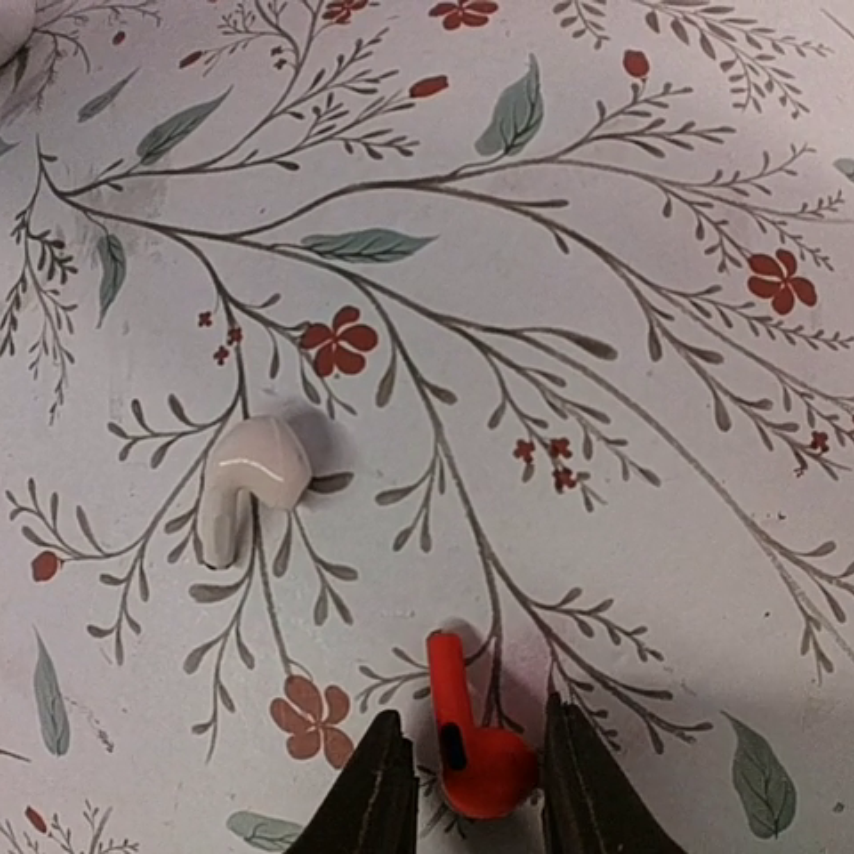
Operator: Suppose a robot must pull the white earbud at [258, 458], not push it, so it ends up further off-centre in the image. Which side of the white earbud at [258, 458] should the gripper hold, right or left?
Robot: Left
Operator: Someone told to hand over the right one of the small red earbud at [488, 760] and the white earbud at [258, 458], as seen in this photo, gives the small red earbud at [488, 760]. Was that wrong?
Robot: No
